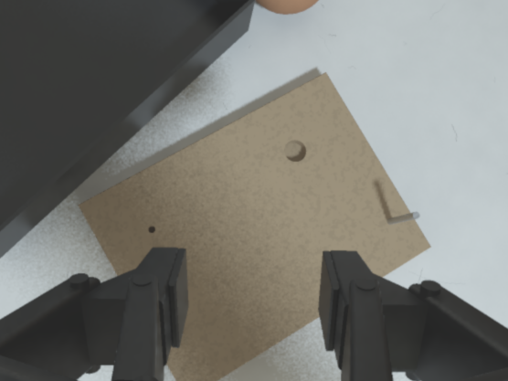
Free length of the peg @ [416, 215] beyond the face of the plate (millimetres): 37 millimeters
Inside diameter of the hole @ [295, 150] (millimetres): 14 millimeters
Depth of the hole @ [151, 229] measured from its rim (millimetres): 7 millimeters
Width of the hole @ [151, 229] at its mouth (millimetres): 4 millimeters
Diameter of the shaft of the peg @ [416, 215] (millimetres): 4 millimeters
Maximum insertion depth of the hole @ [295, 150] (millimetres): 7 millimeters
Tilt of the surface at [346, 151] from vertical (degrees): 90°
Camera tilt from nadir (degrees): 11°
